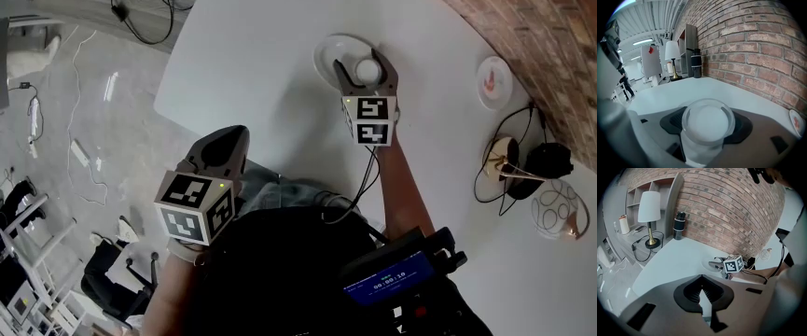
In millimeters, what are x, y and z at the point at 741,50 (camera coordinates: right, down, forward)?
(205, -172, 194)

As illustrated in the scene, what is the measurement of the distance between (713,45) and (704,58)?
152 millimetres

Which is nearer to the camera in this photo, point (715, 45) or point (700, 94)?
point (700, 94)

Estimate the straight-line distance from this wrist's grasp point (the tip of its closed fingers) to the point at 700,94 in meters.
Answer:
0.11

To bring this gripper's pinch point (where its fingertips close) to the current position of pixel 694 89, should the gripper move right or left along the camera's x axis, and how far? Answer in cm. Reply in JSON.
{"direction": "left", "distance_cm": 3.5}

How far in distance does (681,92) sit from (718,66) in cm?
30.6

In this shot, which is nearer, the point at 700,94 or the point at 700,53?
the point at 700,94

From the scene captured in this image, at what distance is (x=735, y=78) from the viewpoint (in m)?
0.27

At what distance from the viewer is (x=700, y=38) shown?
40.9 centimetres

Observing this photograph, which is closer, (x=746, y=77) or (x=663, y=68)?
(x=746, y=77)

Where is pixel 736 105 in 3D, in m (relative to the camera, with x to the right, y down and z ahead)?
(0.120, 0.080, 0.149)

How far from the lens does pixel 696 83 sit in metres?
0.34

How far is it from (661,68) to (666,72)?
66.6cm

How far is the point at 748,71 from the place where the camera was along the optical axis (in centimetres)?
19.9

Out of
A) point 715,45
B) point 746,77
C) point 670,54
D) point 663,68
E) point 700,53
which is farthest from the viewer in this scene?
point 663,68

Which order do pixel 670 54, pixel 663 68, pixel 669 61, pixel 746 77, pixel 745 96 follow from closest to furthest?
pixel 745 96
pixel 746 77
pixel 670 54
pixel 669 61
pixel 663 68

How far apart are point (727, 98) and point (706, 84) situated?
166 millimetres

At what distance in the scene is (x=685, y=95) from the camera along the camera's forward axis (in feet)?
0.71

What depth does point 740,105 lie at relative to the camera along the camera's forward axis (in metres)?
0.15

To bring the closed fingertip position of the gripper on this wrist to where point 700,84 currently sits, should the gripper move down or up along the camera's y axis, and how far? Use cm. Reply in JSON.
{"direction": "up", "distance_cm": 4.6}

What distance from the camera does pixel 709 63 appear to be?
16.13 inches

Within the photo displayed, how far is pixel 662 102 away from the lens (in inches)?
6.55

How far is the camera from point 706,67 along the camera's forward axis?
469 millimetres

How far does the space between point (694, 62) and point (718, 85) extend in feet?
0.86

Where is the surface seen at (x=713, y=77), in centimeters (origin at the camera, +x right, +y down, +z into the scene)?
(8.9, -5.4, 42.6)

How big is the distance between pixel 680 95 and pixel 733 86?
1.015ft

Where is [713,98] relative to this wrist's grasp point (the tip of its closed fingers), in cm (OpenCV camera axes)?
(5.3, 0.8, 9.0)
